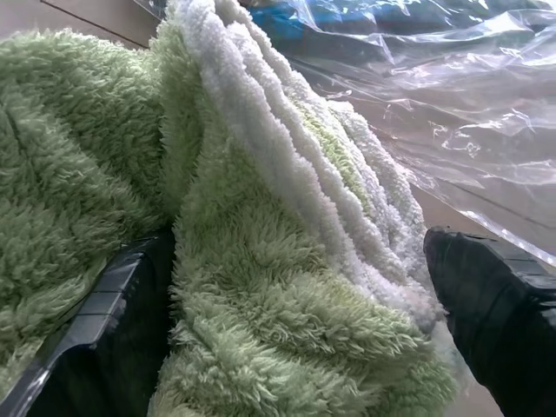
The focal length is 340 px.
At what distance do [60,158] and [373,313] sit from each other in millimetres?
73

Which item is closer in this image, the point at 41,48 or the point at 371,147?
the point at 41,48

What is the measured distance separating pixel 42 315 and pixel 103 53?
2.34 inches

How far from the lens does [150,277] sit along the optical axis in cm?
7.4

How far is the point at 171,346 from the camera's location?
7.5 centimetres

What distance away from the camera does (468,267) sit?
78 mm

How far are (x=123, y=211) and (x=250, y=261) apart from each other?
0.110 feet

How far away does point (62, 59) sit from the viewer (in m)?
0.071

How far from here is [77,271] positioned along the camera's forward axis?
7.6 cm

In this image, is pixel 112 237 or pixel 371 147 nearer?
pixel 112 237

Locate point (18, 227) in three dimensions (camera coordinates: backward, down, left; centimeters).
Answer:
(-7.0, 0.4, 5.2)

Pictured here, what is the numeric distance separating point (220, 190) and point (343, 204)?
2.9 centimetres

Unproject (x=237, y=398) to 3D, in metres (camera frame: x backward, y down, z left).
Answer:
(-0.063, 0.035, 0.006)

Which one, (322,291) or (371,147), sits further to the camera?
(371,147)

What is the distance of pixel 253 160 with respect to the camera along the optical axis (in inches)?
2.93

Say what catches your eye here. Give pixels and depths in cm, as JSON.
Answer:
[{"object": "towel", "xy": [260, 295], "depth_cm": 7.3}]

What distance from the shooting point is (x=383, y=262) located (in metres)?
0.080

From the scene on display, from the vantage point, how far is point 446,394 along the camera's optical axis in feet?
0.231
